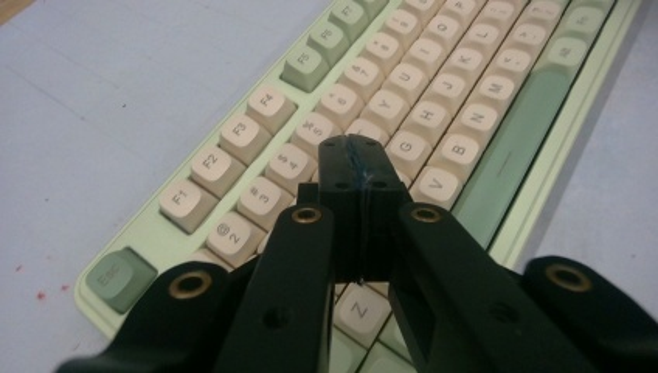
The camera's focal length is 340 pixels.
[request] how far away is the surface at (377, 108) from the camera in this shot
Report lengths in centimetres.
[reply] 15.2 cm
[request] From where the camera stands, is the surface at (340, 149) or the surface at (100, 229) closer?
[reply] the surface at (340, 149)
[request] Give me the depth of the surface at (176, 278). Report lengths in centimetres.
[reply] 6.3 cm
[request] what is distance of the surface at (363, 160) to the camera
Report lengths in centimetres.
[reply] 9.7 cm
